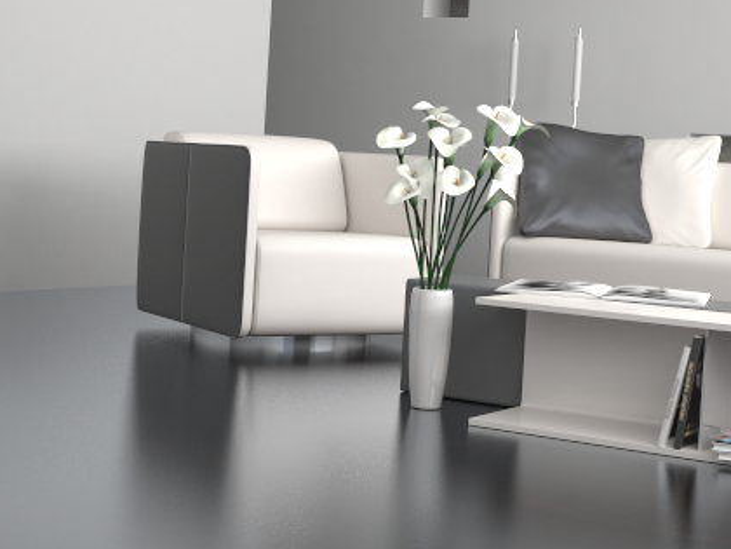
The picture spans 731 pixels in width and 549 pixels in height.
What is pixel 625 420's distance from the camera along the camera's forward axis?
3865 millimetres

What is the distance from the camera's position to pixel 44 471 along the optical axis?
9.97 ft

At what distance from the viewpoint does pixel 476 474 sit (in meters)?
3.20

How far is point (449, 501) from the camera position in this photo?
2941 mm

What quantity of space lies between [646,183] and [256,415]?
270 centimetres

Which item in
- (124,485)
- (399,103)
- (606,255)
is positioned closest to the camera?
(124,485)

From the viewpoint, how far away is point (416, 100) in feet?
29.3

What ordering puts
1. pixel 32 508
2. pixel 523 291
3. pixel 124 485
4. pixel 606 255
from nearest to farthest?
pixel 32 508
pixel 124 485
pixel 523 291
pixel 606 255

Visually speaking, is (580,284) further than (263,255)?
No

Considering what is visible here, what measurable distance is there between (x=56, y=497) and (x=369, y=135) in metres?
6.46

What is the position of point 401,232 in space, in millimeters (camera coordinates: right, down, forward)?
(126, -148, 5371)

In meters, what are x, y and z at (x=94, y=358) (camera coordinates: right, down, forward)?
(-0.80, 0.25, 4.65)

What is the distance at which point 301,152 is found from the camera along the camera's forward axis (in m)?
5.64

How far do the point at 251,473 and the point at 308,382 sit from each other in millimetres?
1267

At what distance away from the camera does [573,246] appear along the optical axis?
5638 millimetres

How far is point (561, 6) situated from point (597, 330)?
478 centimetres

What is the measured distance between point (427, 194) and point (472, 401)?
0.66m

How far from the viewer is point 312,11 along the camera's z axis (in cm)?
936

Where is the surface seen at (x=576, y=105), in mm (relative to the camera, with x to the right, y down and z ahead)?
(1113, -889, 7983)

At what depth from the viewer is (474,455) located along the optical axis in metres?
3.40

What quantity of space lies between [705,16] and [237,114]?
2.49m

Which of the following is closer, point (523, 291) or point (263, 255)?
point (523, 291)

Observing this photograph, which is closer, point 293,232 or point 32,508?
point 32,508
